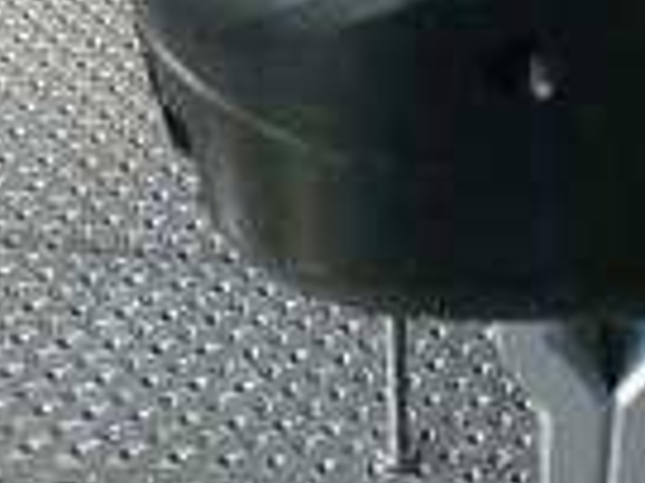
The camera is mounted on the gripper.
the point at x=107, y=318 depth value: 65.7 cm
the point at x=2, y=7 depth value: 84.4 cm
the point at x=293, y=413 depth value: 60.8 cm
the point at x=35, y=121 depth value: 76.6 cm
the point at x=174, y=274 depth value: 67.6 cm
the point at x=413, y=471 depth value: 58.1 cm
the point at x=45, y=408 depth from viewpoint: 61.8 cm
